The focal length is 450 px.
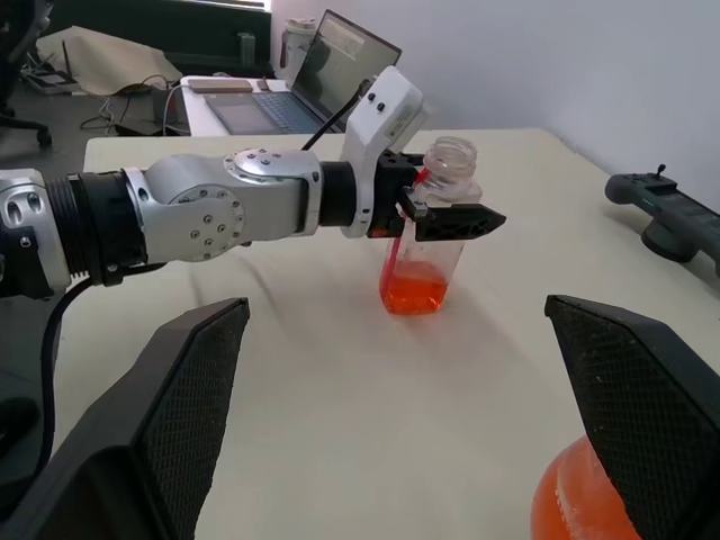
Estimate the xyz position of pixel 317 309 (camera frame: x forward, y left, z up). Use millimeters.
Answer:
(396, 33, -35)

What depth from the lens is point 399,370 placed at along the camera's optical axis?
1.179ft

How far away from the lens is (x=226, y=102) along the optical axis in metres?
1.075

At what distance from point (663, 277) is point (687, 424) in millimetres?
581

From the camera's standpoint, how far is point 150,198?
264 millimetres

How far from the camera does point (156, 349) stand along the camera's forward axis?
0.236ft

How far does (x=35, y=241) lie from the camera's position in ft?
0.770

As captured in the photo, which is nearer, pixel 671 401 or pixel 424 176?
pixel 671 401

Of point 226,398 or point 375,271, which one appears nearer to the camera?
point 226,398

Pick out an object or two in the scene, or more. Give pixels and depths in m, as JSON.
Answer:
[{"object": "little drink", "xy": [417, 295], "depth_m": 0.397}, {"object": "bottle", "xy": [429, 248], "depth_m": 0.362}]

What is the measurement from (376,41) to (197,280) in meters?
0.877

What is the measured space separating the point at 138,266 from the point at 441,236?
0.216m

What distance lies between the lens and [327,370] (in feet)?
1.139

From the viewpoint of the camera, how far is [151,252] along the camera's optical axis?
272 mm

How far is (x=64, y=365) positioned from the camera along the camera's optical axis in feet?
1.022

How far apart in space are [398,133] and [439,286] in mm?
147

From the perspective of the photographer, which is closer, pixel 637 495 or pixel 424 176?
pixel 637 495

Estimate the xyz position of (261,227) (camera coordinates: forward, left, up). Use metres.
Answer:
(0.315, 0.066, 0.031)
